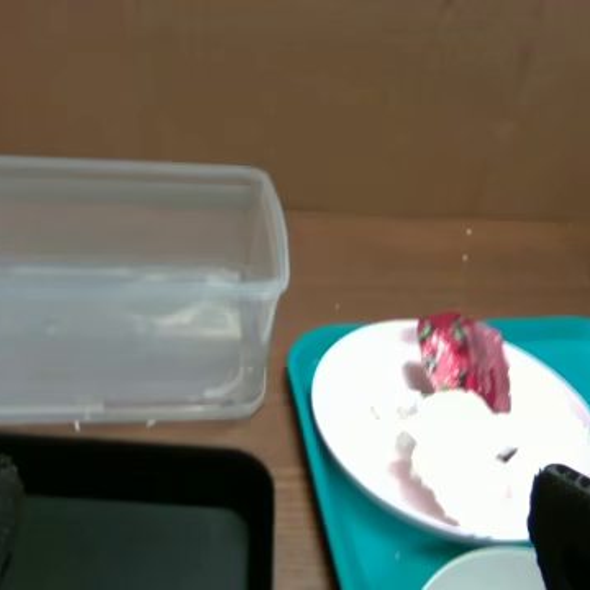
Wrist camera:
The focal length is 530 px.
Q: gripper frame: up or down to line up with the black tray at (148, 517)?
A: down
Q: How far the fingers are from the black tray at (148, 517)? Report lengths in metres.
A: ~0.220m
